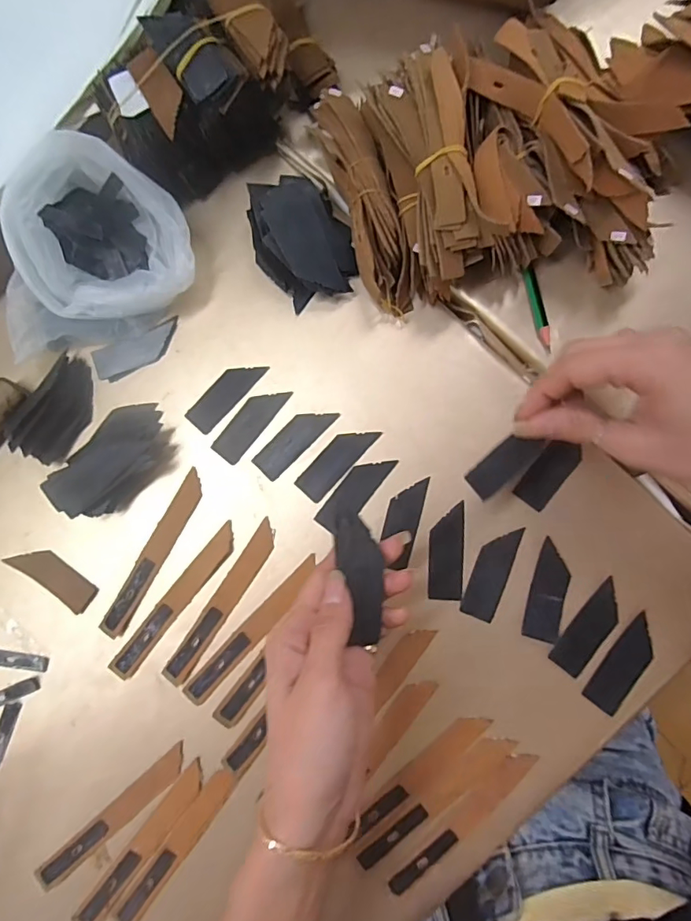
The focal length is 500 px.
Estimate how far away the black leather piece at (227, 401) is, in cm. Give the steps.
Opposite edges: (266, 367), (203, 434)
Real span ≈ 6.7 cm
Apparent span = √((266 - 203)² + (434 - 367)²) = 92 px
Distance = focal length × real span / apparent span = 500 × 6.7 / 92 = 36.4 cm
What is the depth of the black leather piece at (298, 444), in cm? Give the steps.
Opposite edges: (268, 479), (334, 413)
Real span ≈ 6.6 cm
Apparent span = √((334 - 268)² + (479 - 413)²) = 93 px
Distance = focal length × real span / apparent span = 500 × 6.6 / 93 = 35.5 cm
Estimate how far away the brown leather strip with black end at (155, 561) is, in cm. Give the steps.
Opposite edges: (199, 477), (107, 636)
Real span ≈ 12.9 cm
Apparent span = √((199 - 107)² + (636 - 477)²) = 184 px
Distance = focal length × real span / apparent span = 500 × 12.9 / 184 = 35.1 cm
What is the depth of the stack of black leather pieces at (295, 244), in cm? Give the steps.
Opposite edges: (266, 184), (298, 315)
Real span ≈ 9.4 cm
Apparent span = √((298 - 266)² + (315 - 184)²) = 135 px
Distance = focal length × real span / apparent span = 500 × 9.4 / 135 = 34.8 cm
